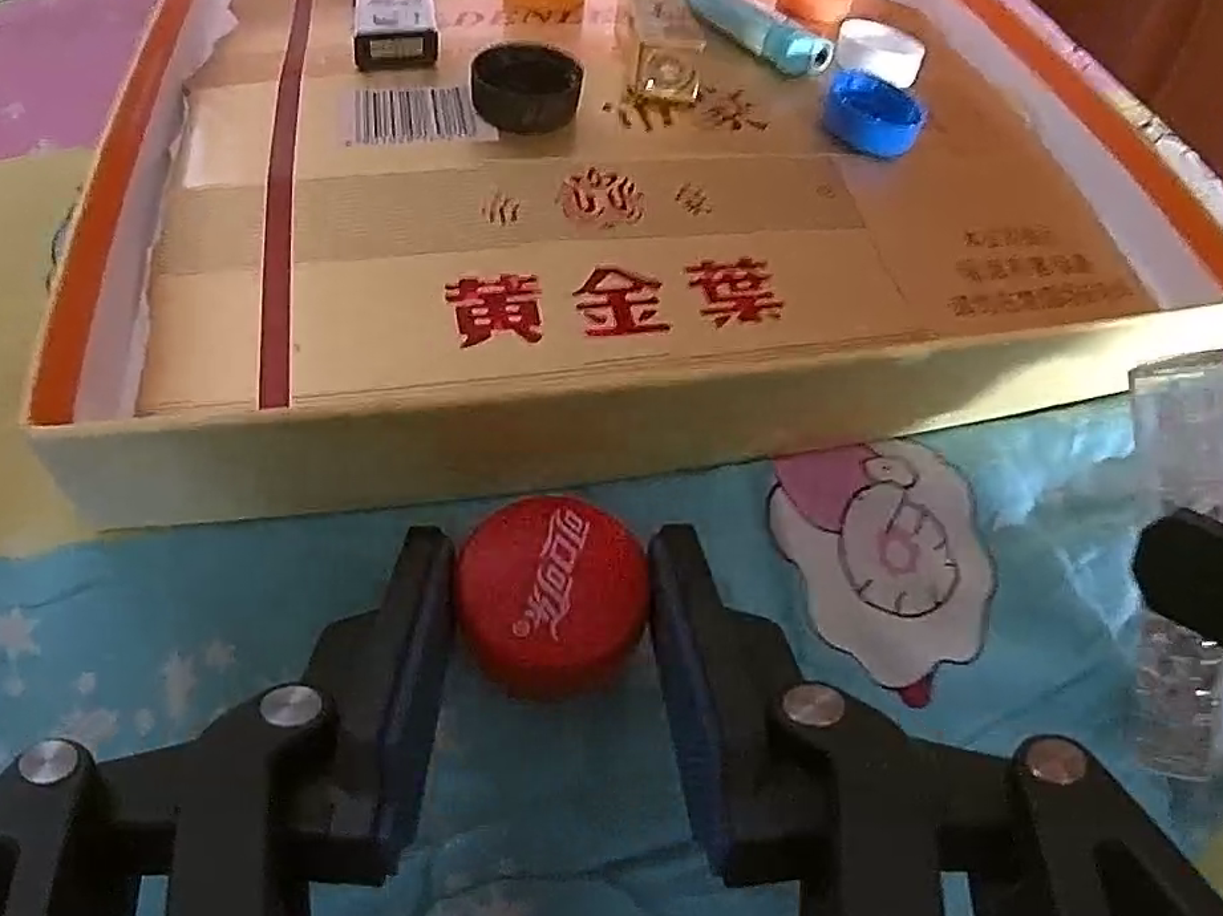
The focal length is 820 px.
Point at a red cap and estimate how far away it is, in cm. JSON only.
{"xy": [554, 610], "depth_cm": 11.1}
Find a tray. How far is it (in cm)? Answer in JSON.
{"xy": [429, 459], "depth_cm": 13.2}
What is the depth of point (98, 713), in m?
0.11
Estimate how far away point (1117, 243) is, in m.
0.22
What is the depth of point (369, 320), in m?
0.17
